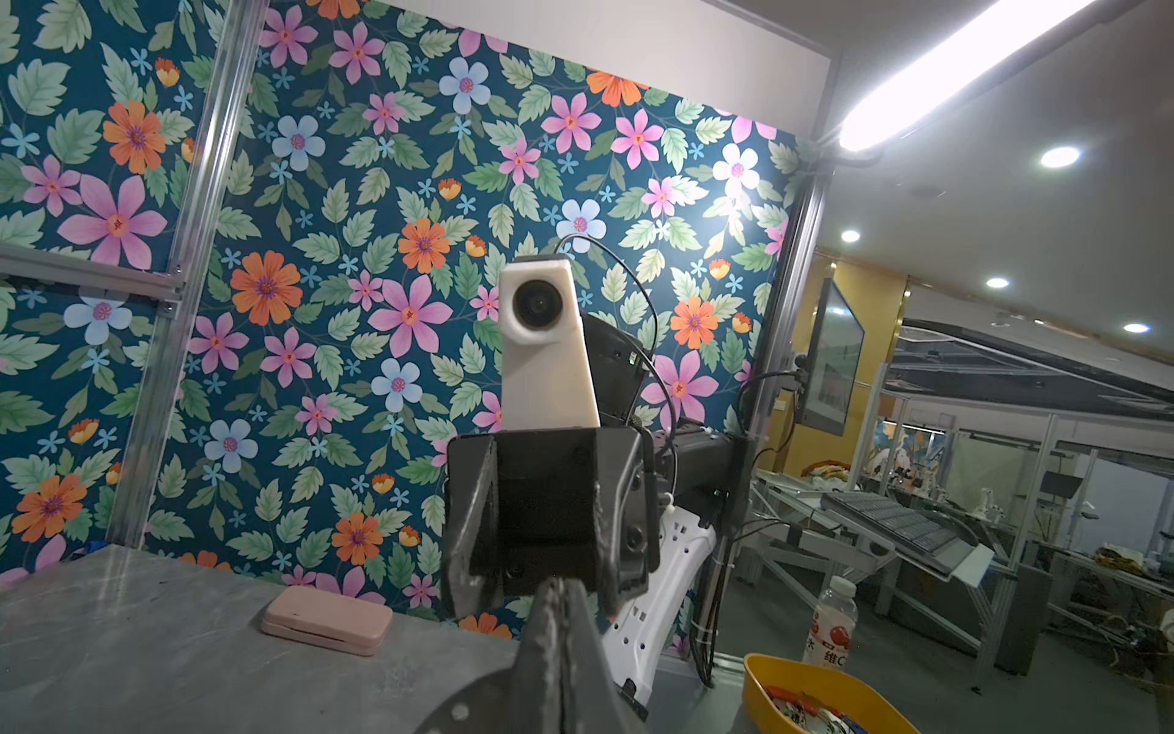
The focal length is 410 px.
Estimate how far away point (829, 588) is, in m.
0.79
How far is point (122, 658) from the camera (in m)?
0.48
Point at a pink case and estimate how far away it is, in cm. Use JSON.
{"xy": [328, 619], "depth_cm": 58.4}
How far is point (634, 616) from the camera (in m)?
0.45
